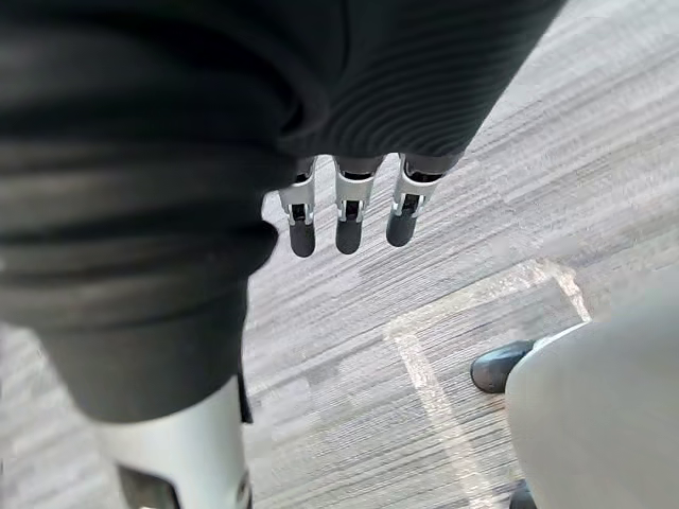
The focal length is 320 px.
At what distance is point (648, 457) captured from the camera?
132 mm

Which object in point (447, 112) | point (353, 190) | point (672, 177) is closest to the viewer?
point (447, 112)

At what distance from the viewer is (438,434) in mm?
530

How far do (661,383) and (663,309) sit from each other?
31mm

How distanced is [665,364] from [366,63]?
16.8cm

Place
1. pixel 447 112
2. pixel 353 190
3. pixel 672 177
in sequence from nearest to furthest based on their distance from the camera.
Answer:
1. pixel 447 112
2. pixel 353 190
3. pixel 672 177

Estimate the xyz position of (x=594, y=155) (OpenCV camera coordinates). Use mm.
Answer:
(433, -185, 523)

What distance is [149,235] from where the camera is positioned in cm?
4.6

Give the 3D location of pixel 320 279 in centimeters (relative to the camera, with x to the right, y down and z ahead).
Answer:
(-2.0, 2.4, 64.2)

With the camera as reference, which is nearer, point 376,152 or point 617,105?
point 376,152

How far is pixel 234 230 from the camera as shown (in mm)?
54

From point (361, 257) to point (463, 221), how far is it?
0.637ft

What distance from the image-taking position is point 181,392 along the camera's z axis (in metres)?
0.06

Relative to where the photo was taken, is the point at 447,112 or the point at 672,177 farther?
the point at 672,177

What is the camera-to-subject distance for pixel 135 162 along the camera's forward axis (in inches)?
1.61

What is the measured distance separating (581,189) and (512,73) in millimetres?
594

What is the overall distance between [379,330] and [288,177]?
0.55 metres

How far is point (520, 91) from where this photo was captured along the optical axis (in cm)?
57.6

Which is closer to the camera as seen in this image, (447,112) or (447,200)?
(447,112)

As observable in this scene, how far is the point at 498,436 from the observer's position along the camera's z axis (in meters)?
0.50

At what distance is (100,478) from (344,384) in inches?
26.37

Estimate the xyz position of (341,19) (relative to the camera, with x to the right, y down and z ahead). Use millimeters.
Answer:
(1, -31, 41)

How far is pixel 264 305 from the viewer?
0.68m
